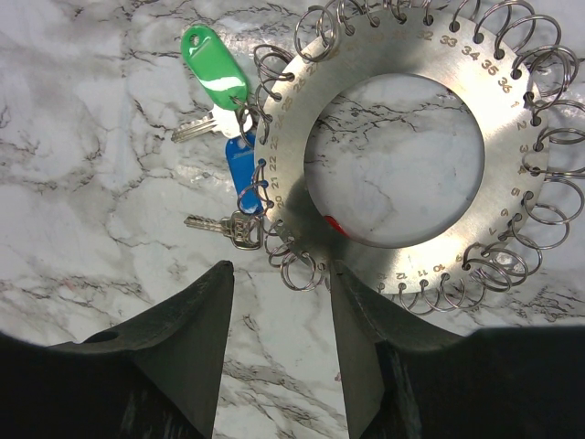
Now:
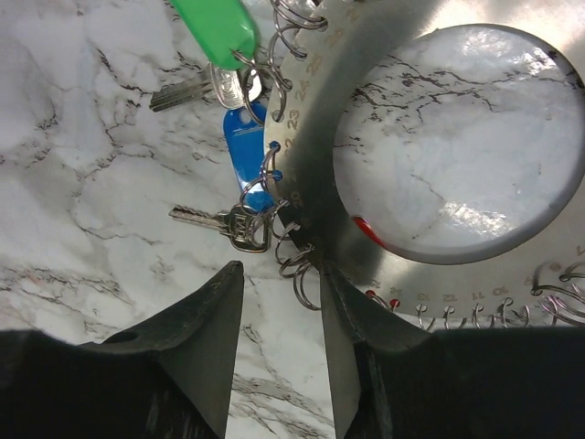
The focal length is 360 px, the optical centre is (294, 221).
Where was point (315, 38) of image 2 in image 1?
[287, 87]
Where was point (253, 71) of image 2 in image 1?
[246, 111]
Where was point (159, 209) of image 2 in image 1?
[176, 219]
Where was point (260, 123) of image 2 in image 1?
[252, 146]
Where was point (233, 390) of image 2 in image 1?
[236, 379]
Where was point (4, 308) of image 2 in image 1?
[42, 315]
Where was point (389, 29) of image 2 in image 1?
[337, 78]
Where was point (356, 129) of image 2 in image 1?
[321, 149]
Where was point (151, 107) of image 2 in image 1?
[172, 139]
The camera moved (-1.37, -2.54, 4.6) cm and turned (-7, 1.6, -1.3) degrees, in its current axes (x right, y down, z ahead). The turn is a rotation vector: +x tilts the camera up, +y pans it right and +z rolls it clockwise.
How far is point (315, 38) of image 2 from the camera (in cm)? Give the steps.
Same point in image 1: (287, 87)
Lens distortion: small
With the camera's turn undone = (287, 87) rotated by (7, -1.6, 1.3) degrees = (280, 34)
Parallax in x = 280 - 315 = -35 px
Pixels from centre = 280 - 294 = -14 px
Depth = (focal length × move right - pixels from centre × move ahead) / parallax = (360 × (-1.37) - (-14) × 4.6) / (-35) = (-493.2 - (-64.4)) / (-35) = -428.8 / (-35) = 12.3 cm
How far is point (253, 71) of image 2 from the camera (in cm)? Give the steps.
Same point in image 1: (246, 111)
Lens distortion: small
With the camera's turn undone = (246, 111) rotated by (7, -1.6, 1.3) degrees = (236, 59)
Parallax in x = 236 - 253 = -17 px
Pixels from centre = 236 - 294 = -58 px
Depth = (focal length × move right - pixels from centre × move ahead) / parallax = (360 × (-1.37) - (-58) × 4.6) / (-17) = (-493.2 - (-266.8)) / (-17) = -226.4 / (-17) = 13.3 cm
